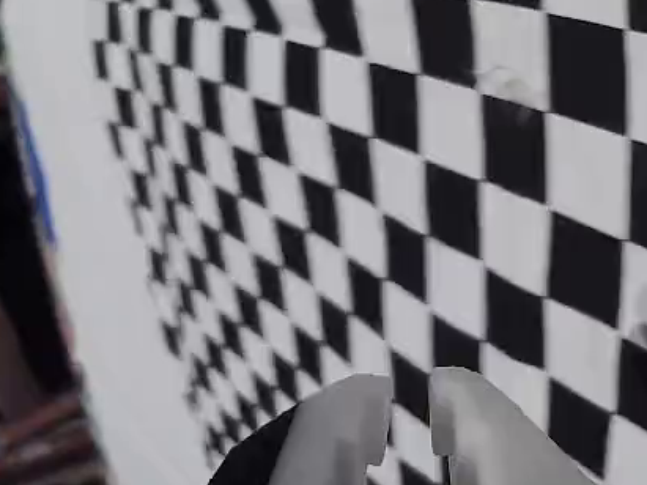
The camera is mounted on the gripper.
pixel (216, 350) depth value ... 368 mm
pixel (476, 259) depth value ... 195 mm
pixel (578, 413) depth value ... 180 mm
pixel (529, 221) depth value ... 176 mm
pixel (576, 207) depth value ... 163 mm
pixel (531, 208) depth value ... 175 mm
